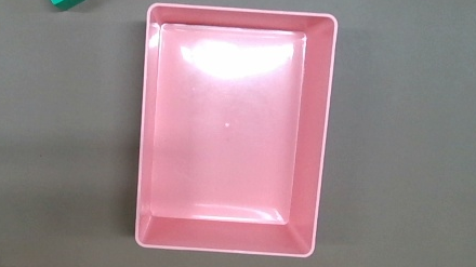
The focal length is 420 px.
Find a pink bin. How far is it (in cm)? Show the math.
Location: (146, 130)
Endpoints: (227, 251), (242, 9)
Apparent size = sqrt((242 - 227)^2 + (251 - 9)^2) = 242 px
True size ≈ 32.4 cm
Distance = focal length * true size / apparent size = 420 * 32.4 / 242 = 56.2 cm
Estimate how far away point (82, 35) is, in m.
0.628
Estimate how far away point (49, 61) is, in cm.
63.3
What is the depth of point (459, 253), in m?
0.656
